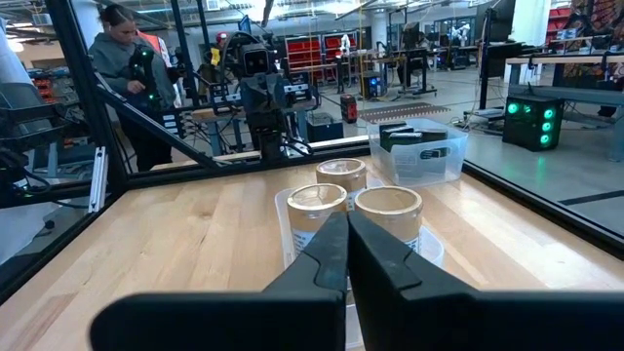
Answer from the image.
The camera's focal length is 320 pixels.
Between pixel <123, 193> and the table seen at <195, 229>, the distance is 31.8cm.
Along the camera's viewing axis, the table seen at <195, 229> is 51.4cm out.
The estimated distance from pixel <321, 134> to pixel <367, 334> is 240.6cm.
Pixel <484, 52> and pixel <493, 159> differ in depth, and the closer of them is pixel <493, 159>.
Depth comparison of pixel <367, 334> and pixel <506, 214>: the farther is pixel <506, 214>.
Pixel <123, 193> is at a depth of 71.8cm.
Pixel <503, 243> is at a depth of 38.9cm.
